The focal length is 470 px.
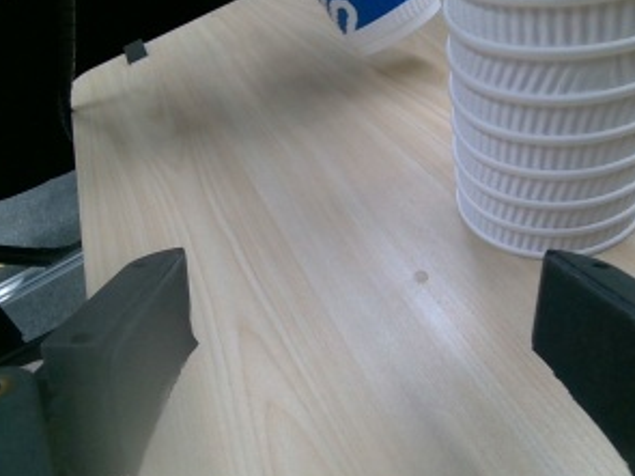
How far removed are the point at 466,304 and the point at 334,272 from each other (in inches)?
2.38

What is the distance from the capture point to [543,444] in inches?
5.83

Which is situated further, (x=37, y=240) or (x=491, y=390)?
(x=37, y=240)

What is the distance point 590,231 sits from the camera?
17.8cm

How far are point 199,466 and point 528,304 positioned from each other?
0.460 feet

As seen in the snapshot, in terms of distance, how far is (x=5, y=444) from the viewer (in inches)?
2.04

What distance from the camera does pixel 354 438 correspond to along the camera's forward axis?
16.5cm

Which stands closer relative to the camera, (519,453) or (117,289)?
(117,289)

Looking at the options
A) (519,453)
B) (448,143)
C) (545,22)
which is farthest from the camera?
(448,143)

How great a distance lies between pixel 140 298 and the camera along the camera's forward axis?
0.256 feet

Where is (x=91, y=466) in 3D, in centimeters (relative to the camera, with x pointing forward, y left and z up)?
(6.6, 3.2, -3.2)

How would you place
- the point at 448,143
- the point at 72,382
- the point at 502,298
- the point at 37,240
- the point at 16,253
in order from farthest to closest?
the point at 37,240
the point at 16,253
the point at 448,143
the point at 502,298
the point at 72,382

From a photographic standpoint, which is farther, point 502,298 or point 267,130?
point 267,130

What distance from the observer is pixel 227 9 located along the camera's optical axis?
1.574ft

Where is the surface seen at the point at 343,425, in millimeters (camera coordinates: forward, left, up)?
(169, -9, -68)

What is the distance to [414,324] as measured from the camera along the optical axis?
189mm

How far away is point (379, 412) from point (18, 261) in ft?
4.606

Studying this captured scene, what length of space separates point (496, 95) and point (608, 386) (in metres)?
0.100

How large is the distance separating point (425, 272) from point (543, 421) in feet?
0.243

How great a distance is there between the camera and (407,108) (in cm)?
28.6

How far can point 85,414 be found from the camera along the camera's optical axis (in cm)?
6.5

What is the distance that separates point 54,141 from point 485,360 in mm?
1407

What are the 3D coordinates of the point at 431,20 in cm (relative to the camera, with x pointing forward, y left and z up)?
(34.8, -8.5, 16.2)
